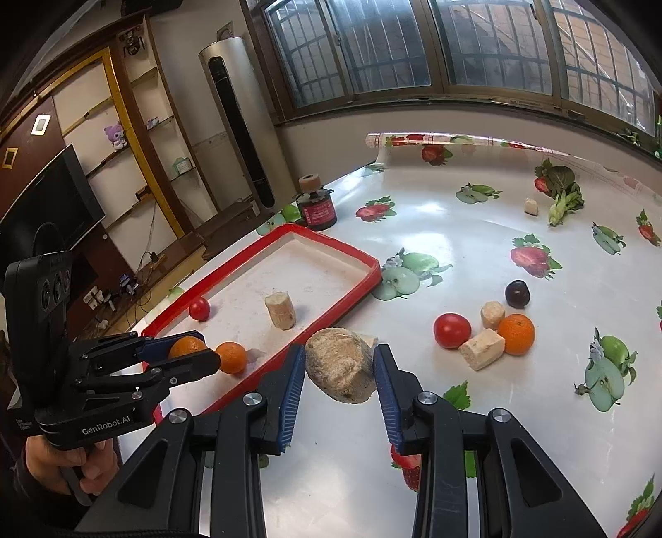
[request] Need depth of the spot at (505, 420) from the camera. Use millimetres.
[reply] 62 millimetres.
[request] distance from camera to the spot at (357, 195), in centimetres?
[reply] 49.3 centimetres.
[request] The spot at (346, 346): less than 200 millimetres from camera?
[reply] Yes.
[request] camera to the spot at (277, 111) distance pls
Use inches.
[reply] 67.5 inches.
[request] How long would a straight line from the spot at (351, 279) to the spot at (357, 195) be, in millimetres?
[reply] 255 millimetres.
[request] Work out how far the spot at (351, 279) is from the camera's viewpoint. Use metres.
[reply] 0.309 metres.
